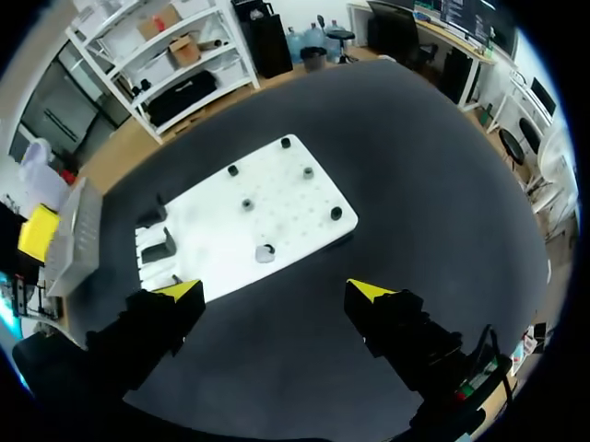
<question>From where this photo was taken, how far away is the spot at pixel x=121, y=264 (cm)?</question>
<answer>25.3</answer>
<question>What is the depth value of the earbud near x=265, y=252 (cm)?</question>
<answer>19.0</answer>
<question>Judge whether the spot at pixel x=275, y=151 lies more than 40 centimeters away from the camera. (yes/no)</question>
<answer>no</answer>
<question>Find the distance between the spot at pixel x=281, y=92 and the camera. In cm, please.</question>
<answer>32.9</answer>
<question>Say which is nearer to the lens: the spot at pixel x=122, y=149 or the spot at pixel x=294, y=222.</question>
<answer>spot at pixel x=294, y=222</answer>
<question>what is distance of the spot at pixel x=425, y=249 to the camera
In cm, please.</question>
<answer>17.2</answer>
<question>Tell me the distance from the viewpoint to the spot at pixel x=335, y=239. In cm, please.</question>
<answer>19.8</answer>
